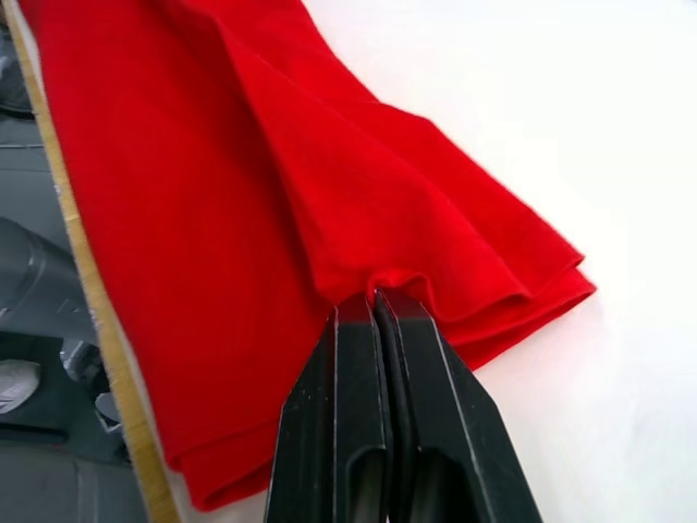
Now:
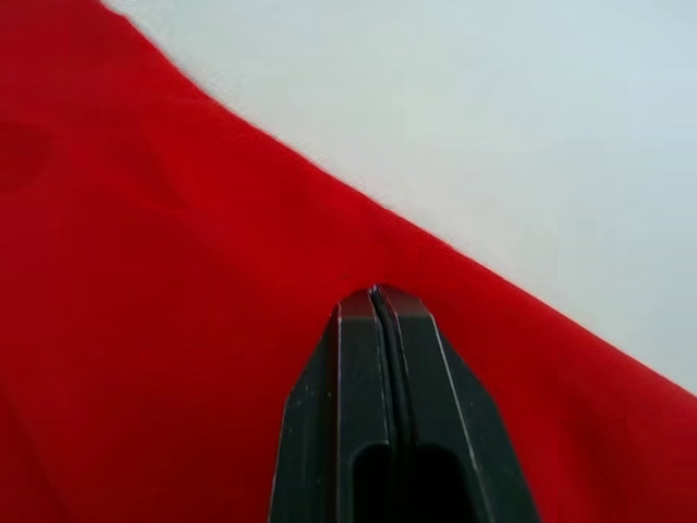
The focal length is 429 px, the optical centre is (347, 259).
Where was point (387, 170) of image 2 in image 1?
[435, 115]
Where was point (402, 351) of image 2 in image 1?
on the gripper
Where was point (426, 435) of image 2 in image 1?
on the gripper
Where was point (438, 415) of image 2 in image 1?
on the gripper
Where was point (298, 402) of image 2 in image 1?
on the gripper
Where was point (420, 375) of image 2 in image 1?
on the gripper
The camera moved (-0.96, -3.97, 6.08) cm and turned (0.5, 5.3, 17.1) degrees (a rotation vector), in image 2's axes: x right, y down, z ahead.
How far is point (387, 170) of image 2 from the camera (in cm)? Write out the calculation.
In image 1: (435, 115)
Lens distortion: small
Without the rotation = (435, 115) rotated by (-0.5, -5.3, -17.1) degrees = (350, 107)
Disparity in y = 107 − 170 = -63 px
Pixels from centre = 107 − 259 = -152 px
Depth = (focal length × move down − pixels from centre × move ahead) / disparity = (429 × (-3.97) − (-152) × 6.08) / (-63) = (-1703.13 − (-924.16)) / (-63) = -778.97 / (-63) = 12.4 cm
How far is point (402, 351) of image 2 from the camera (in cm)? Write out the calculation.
In image 1: it moves with the camera, so can't triangulate
Estimated depth ≈ 6.5 cm
